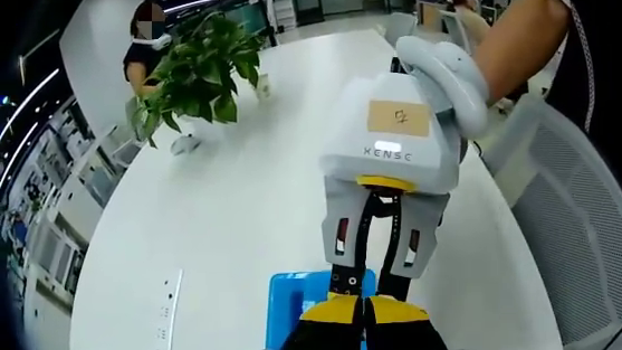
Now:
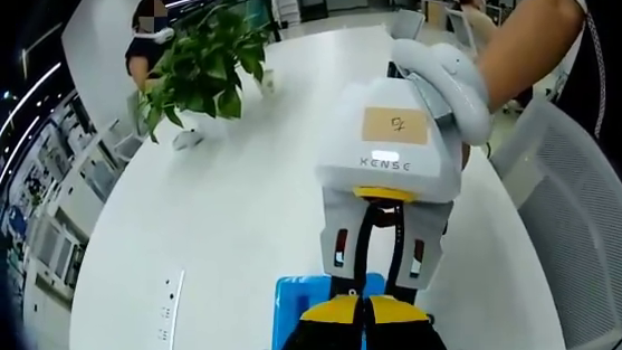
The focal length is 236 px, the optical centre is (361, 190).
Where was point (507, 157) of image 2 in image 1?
[499, 155]
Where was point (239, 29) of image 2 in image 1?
[234, 35]
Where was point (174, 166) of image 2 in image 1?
[173, 170]
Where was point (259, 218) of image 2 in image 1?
[255, 219]
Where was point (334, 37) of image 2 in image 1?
[330, 41]
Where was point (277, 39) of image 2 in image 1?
[273, 44]
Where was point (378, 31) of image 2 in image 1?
[372, 34]
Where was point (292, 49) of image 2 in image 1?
[287, 53]
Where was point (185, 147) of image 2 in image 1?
[183, 151]
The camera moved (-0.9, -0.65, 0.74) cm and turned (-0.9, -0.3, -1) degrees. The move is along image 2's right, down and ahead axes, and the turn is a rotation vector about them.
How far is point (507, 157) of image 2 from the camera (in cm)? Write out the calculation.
Same point in image 1: (499, 155)
Lens distortion: too large to triangulate
Depth ≈ 37.5 cm
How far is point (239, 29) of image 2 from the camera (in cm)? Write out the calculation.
Same point in image 1: (234, 35)
Lens distortion: too large to triangulate
Depth ≈ 41.3 cm
